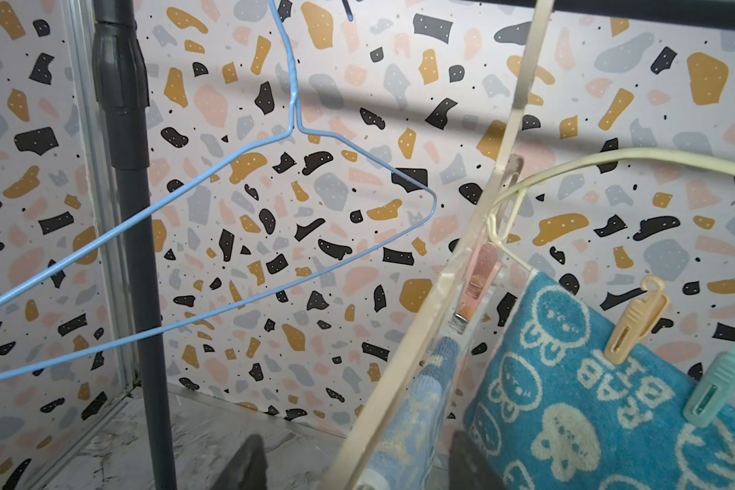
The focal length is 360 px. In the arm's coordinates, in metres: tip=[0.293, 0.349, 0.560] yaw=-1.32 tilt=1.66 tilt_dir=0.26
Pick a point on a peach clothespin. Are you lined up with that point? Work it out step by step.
Peach clothespin: at (633, 324)
Going straight down, the gripper lands at: (360, 456)
Offset right in the image ≈ 0.194 m
Offset up in the image ≈ 0.150 m
Image right, in the arm's axes = (cos(yaw), sin(yaw)) = (cos(-1.32), sin(-1.32)) = (0.248, -0.969)
Image up, in the arm's axes = (-sin(yaw), cos(yaw)) = (0.969, 0.248)
Move = offset right × image right + offset up × image up = 0.194 × (0.248, -0.969) + 0.150 × (0.969, 0.248) = (0.193, -0.151) m
New position = tip + move = (0.293, 0.349) + (0.193, -0.151) = (0.486, 0.198) m
Length of the move = √(0.193² + (-0.151)²) = 0.245 m
Lined up (within 0.02 m)? 0.245 ≥ 0.02, so no
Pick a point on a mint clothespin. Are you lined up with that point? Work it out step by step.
Mint clothespin: at (728, 372)
Going straight down, the gripper lands at: (360, 456)
Offset right in the image ≈ 0.216 m
Offset up in the image ≈ 0.103 m
Image right, in the arm's axes = (cos(yaw), sin(yaw)) = (cos(-1.32), sin(-1.32)) = (0.248, -0.969)
Image up, in the arm's axes = (-sin(yaw), cos(yaw)) = (0.969, 0.248)
Move = offset right × image right + offset up × image up = 0.216 × (0.248, -0.969) + 0.103 × (0.969, 0.248) = (0.153, -0.184) m
New position = tip + move = (0.293, 0.349) + (0.153, -0.184) = (0.446, 0.165) m
Length of the move = √(0.153² + (-0.184)²) = 0.239 m
Lined up (within 0.02 m)? 0.239 ≥ 0.02, so no
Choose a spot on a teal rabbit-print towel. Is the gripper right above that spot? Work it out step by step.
Teal rabbit-print towel: at (633, 456)
Going straight down, the gripper lands at: (360, 456)
Offset right in the image ≈ 0.206 m
Offset up in the image ≈ 0.122 m
Image right, in the arm's axes = (cos(yaw), sin(yaw)) = (cos(-1.32), sin(-1.32)) = (0.248, -0.969)
Image up, in the arm's axes = (-sin(yaw), cos(yaw)) = (0.969, 0.248)
Move = offset right × image right + offset up × image up = 0.206 × (0.248, -0.969) + 0.122 × (0.969, 0.248) = (0.169, -0.169) m
New position = tip + move = (0.293, 0.349) + (0.169, -0.169) = (0.462, 0.180) m
Length of the move = √(0.169² + (-0.169)²) = 0.239 m
Lined up (within 0.02 m)? 0.239 ≥ 0.02, so no
